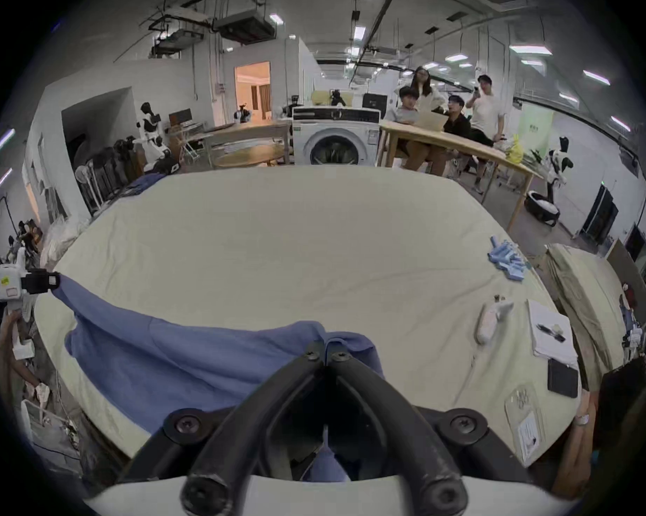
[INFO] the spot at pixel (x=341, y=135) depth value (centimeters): 117.2
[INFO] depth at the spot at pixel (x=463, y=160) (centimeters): 223.3
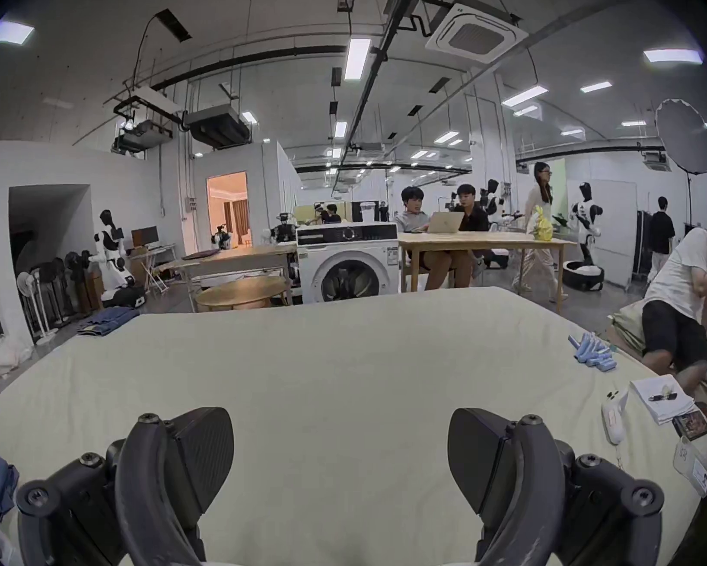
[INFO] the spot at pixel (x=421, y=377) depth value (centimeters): 45.9
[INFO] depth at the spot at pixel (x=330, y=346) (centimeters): 60.4
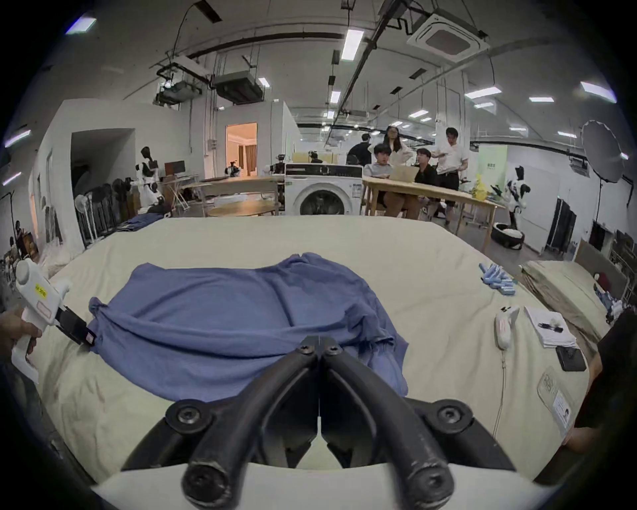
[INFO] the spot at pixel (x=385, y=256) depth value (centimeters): 55.5
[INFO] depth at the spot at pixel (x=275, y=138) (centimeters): 525.7
